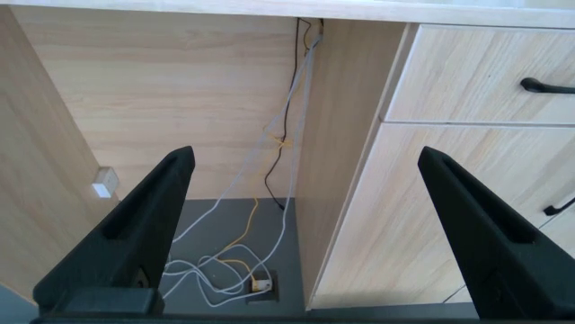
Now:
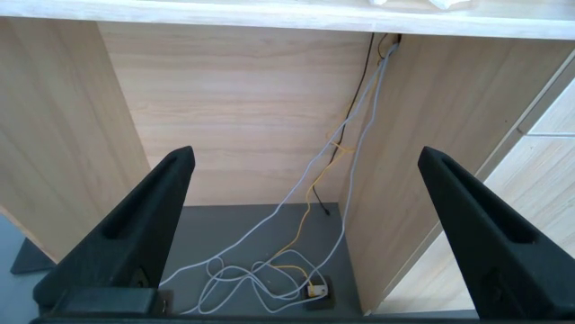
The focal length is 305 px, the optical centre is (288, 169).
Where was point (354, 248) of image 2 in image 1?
[301, 243]
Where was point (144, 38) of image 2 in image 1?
[66, 29]
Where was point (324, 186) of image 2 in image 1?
[277, 181]
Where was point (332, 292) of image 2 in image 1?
[277, 287]
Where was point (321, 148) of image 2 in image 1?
[266, 142]
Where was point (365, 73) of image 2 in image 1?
[297, 65]
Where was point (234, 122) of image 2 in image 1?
[174, 116]
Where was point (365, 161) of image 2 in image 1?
[306, 155]
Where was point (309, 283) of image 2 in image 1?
[252, 278]
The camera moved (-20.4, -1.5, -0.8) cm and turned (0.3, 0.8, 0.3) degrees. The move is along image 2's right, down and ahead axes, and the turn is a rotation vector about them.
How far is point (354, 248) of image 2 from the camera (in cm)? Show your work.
In image 1: (301, 243)
Lens distortion: small
Without the rotation = (301, 243) rotated by (-0.3, -0.8, -0.3) degrees = (297, 245)
Shift in x = 297 - 354 = -57 px
Pixels from centre = 297 - 288 = 9 px
Depth = (focal length * move right - pixels from centre * move ahead) / shift = (305 * (-20.4) - 9 * (-0.8)) / (-57) = (-6222 - (-7.2)) / (-57) = -6214.8 / (-57) = 109.0 cm
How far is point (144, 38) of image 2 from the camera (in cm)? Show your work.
In image 1: (66, 29)
Lens distortion: small
Without the rotation = (66, 29) rotated by (-0.3, -0.8, -0.3) degrees = (59, 31)
Shift in x = 59 - 144 = -85 px
Pixels from centre = 59 - 288 = -229 px
Depth = (focal length * move right - pixels from centre * move ahead) / shift = (305 * (-20.4) - (-229) * (-0.8)) / (-85) = (-6222 - 183.2) / (-85) = -6405.2 / (-85) = 75.4 cm
